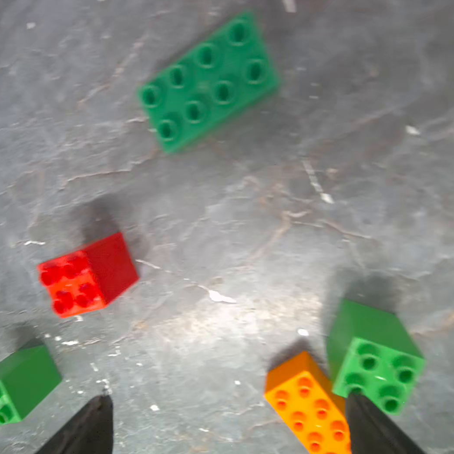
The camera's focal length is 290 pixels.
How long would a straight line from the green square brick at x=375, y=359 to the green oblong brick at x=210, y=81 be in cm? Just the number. 14.3
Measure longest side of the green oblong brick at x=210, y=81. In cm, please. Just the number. 6.3
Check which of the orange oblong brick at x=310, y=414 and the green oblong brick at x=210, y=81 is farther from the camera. orange oblong brick
